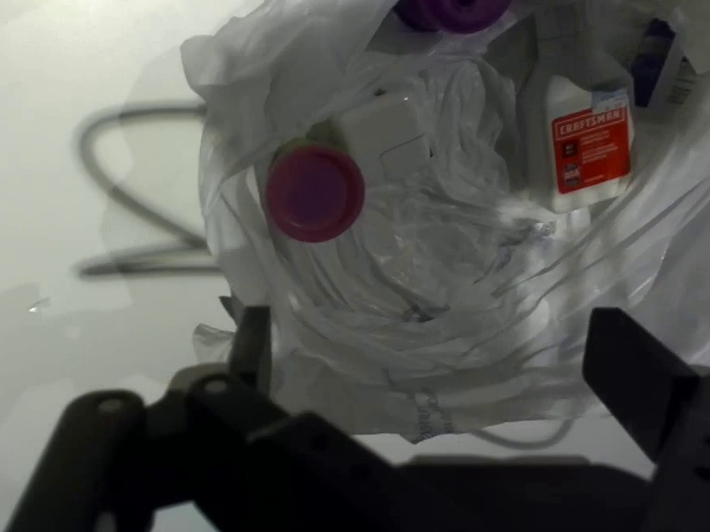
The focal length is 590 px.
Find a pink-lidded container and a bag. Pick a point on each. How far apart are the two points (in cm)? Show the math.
Pink-lidded container: pixel (314, 193), depth ~ 29.4 cm
Bag: pixel (461, 356), depth ~ 37.2 cm
Offset in the image plane ~ 13.3 cm
Depth offset = 37.2 - 29.4 = 7.8 cm
Total distance = sqrt(offset in the image plane**2 + depth offset**2) = sqrt(13.3**2 + 7.8**2) = 15.4 cm
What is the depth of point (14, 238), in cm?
33.1
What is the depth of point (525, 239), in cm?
36.9
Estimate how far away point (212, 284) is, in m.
0.362
